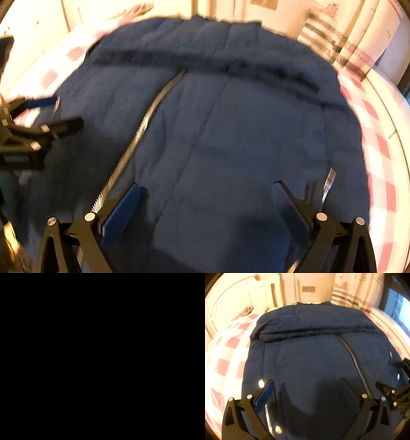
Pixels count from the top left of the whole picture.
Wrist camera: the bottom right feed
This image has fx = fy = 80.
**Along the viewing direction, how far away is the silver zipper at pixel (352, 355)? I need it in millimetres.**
157 millimetres

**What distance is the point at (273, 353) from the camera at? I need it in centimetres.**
16.7 centimetres

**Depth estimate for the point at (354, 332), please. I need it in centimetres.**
20.5 centimetres

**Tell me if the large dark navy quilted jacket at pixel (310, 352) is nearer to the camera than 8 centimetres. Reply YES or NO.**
NO

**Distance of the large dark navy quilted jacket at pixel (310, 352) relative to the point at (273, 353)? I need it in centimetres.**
8.2 centimetres

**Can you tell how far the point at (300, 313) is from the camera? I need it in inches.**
8.5 inches

